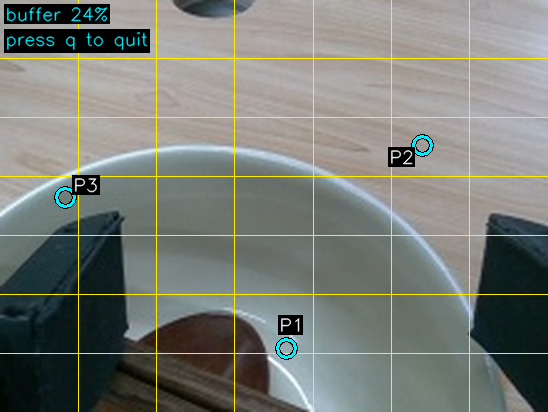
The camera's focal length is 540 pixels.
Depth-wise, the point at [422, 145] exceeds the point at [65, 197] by 0.11 m.
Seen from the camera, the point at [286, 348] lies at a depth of 0.16 m.
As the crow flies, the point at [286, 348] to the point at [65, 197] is 0.08 m.
